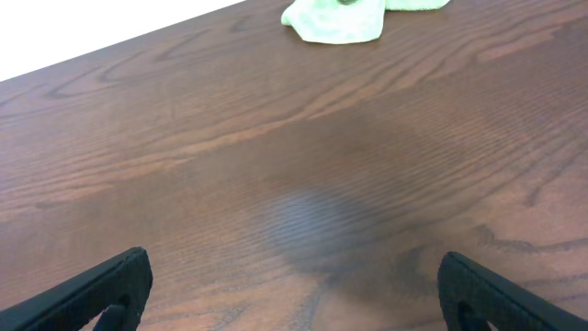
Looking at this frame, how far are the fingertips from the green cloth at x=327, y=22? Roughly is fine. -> 0.43 meters
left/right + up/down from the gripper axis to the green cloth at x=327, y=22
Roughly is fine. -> right 0.05 meters, up 0.08 meters
